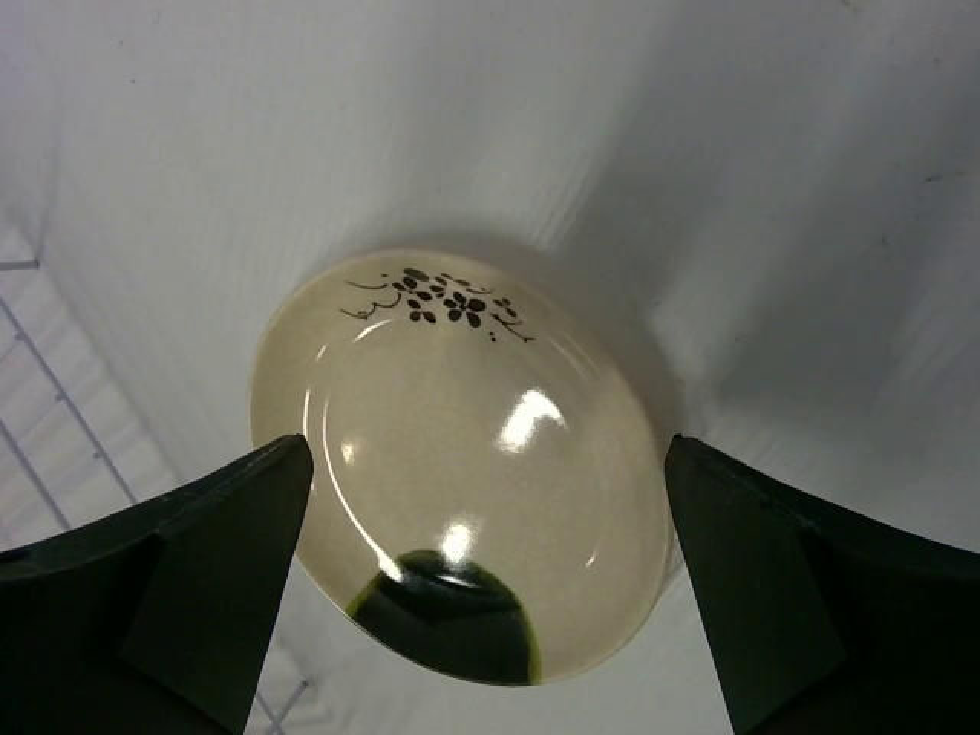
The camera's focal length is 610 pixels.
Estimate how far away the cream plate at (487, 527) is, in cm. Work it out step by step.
True size ≈ 14.7 cm
Opposite edges: (380, 254), (550, 681)
Size in pixels = √((550 − 380)² + (681 − 254)²) = 460 px
Distance = focal length × true size / size in pixels = 610 × 14.7 / 460 = 19.5 cm
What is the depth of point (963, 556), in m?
0.074
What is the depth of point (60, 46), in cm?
22.2
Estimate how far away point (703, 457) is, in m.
0.123
